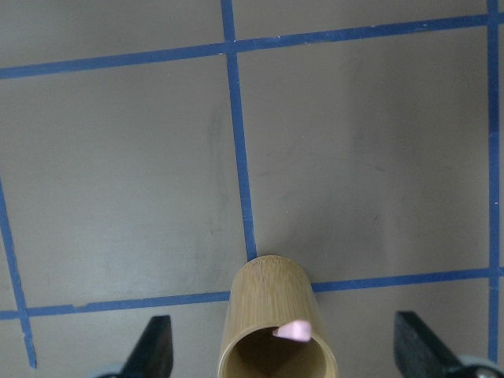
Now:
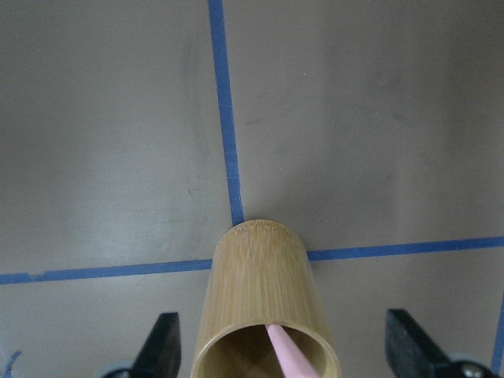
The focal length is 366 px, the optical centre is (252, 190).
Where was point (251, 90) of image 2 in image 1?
[261, 150]
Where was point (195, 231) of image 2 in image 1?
[216, 266]
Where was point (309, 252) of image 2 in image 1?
[313, 284]
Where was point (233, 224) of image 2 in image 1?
[248, 260]
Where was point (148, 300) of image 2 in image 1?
[174, 329]
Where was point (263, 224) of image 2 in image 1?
[273, 258]
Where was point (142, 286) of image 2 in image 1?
[169, 316]
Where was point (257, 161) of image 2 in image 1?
[267, 206]
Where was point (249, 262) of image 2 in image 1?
[262, 285]
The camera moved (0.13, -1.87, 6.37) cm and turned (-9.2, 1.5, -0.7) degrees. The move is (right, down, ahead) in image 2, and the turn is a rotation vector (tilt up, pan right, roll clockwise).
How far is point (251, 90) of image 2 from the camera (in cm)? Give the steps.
Match in image 1: (261, 150)
Lens distortion: small
With the camera's turn undone = (261, 150) rotated by (9.2, -1.5, 0.7) degrees = (252, 89)
Shift in x = 252 - 251 = 1 px, too small to triangulate
Depth by eye ≈ 26.9 cm
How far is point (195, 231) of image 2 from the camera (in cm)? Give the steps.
Match in image 1: (216, 266)
Lens distortion: small
With the camera's turn undone = (216, 266) rotated by (9.2, -1.5, 0.7) degrees = (207, 206)
Shift in y = 206 - 231 = -25 px
Pixels from centre = 206 - 190 = 16 px
Depth = (focal length · move down - pixels from centre · move ahead) / shift = (366 · (-1.87) - 16 · 6.37) / (-25) = (-684.42 - 101.92) / (-25) = -786.34 / (-25) = 31.5 cm
